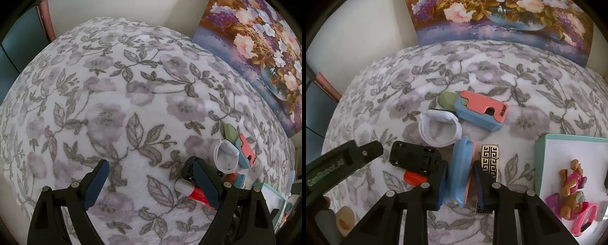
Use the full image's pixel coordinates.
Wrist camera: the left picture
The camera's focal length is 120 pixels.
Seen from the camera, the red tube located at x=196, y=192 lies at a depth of 12.8 centimeters.
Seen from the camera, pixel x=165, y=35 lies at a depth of 26.3 centimeters.
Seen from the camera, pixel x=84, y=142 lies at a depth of 15.2 centimeters.
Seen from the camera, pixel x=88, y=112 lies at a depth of 16.6 centimeters.
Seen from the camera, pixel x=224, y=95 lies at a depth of 21.0 centimeters.
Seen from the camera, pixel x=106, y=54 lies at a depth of 21.3 centimeters.
